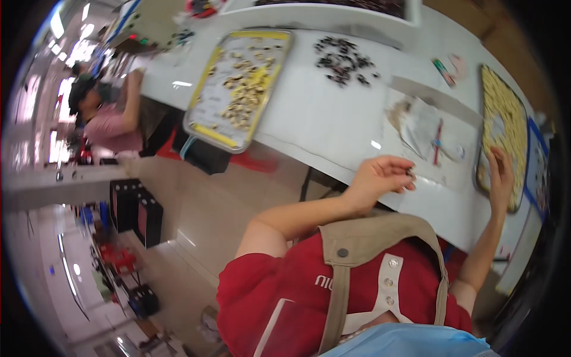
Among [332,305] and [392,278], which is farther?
[392,278]

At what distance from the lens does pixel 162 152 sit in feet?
3.209

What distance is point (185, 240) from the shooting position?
1963 millimetres

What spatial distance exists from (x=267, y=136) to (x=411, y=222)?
0.333 m

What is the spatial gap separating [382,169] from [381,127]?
0.107m

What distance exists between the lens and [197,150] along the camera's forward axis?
75.2 centimetres

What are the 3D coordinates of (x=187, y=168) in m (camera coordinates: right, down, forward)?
(-0.952, -0.123, 1.627)

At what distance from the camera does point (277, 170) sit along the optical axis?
1.224 meters

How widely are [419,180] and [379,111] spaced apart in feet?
0.527

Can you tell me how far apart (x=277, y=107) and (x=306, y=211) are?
0.234 m

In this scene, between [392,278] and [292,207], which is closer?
[392,278]

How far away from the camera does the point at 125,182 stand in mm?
1791

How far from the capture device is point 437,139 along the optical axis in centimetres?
26.5

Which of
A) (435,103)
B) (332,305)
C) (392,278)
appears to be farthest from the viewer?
(435,103)

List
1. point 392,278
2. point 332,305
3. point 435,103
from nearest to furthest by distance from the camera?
point 332,305, point 392,278, point 435,103

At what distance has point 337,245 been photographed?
0.215m

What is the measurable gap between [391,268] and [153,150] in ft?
4.214

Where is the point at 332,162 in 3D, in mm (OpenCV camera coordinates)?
(97, -38, 361)

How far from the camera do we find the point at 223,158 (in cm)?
75.7

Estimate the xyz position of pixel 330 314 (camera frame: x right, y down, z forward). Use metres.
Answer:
(0.045, 0.129, 0.138)

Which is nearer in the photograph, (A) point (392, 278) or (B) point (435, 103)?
(A) point (392, 278)

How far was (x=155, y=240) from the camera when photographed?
1783 mm

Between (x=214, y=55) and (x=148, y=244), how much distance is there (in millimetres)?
2283
